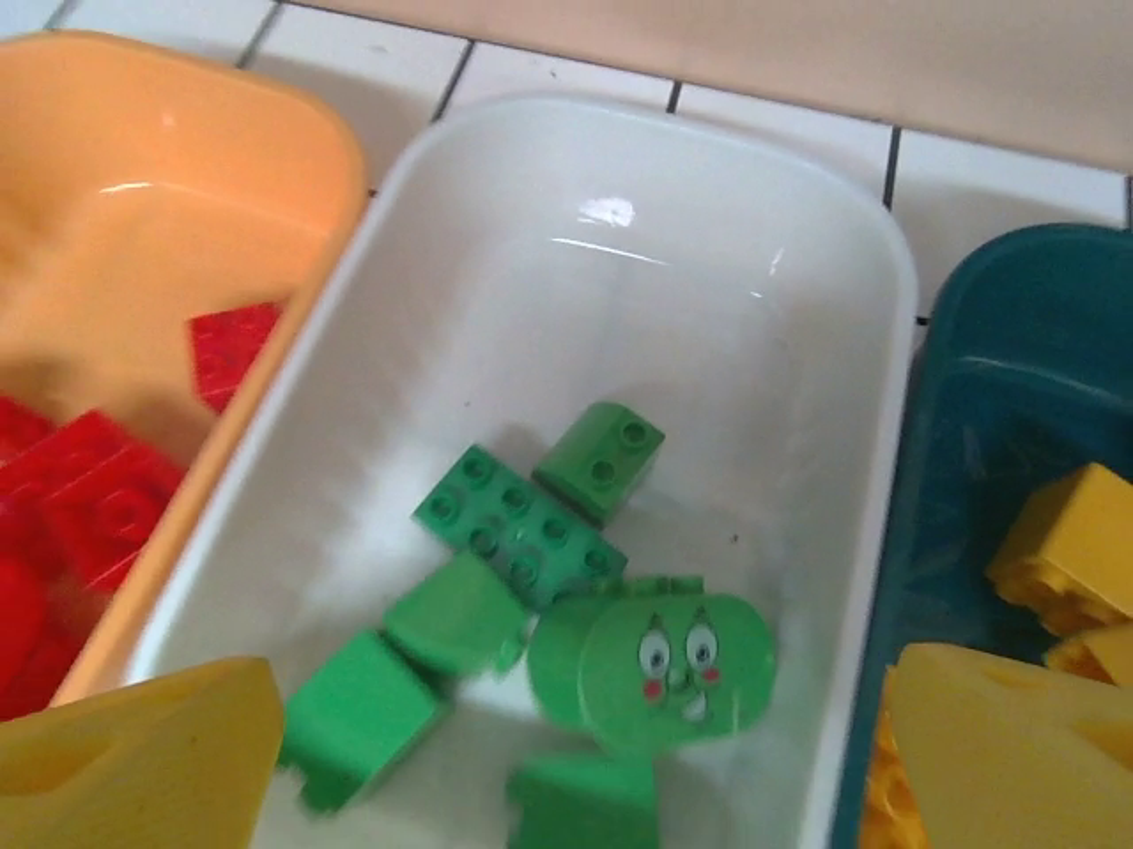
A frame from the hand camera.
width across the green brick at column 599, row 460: 36 millimetres
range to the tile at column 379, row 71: 322 millimetres
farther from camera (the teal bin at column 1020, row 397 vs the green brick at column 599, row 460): the teal bin
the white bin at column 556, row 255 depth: 276 millimetres
